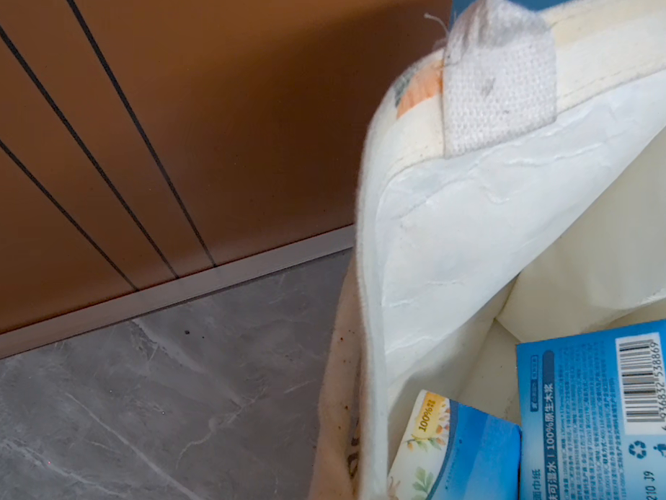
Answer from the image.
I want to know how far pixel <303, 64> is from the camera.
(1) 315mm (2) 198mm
1
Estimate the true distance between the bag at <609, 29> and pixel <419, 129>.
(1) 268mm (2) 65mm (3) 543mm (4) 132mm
2
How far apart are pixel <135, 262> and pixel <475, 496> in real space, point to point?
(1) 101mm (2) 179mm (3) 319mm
3
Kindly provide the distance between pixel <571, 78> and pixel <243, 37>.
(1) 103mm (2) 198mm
2
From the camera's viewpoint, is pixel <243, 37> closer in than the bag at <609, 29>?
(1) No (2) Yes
1
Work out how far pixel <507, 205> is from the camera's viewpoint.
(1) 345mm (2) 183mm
2
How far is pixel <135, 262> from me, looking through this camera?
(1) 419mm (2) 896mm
1
